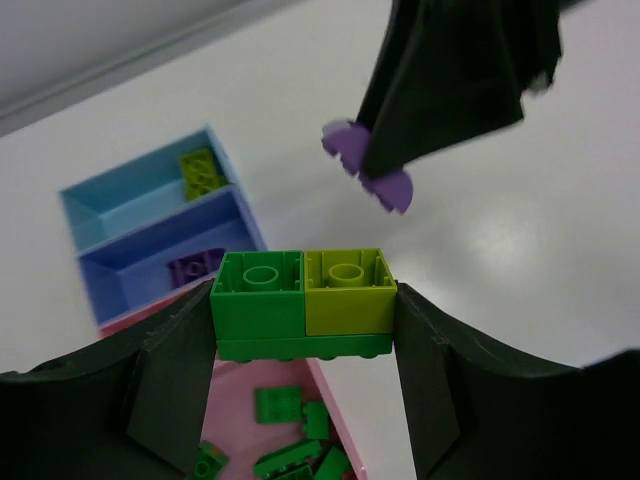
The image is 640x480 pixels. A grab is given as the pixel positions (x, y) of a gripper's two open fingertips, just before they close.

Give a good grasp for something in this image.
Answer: [[160, 207], [172, 254]]

